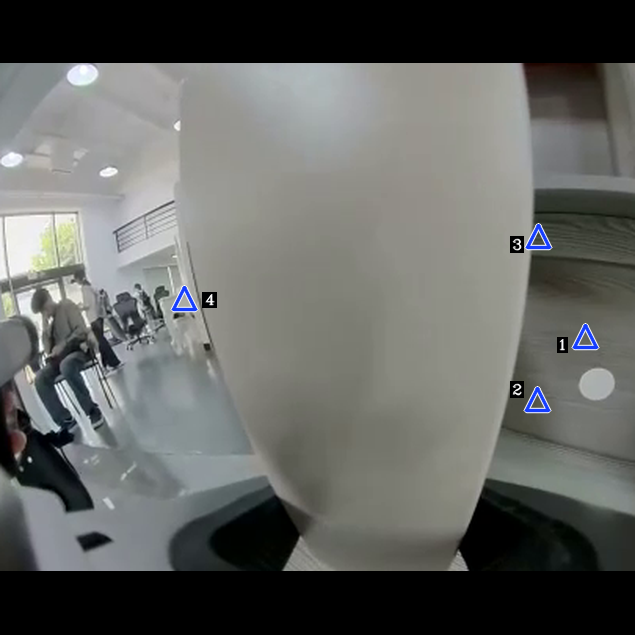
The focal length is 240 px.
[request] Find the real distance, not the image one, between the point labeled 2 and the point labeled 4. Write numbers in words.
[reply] three hundred seventy-nine centimetres
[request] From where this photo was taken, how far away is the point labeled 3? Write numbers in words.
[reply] twenty centimetres
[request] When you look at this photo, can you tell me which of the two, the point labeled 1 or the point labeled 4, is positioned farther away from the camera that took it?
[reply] the point labeled 4
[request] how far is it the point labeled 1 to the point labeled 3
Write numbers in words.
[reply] fourteen centimetres
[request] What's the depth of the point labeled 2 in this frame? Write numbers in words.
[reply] twenty-four centimetres
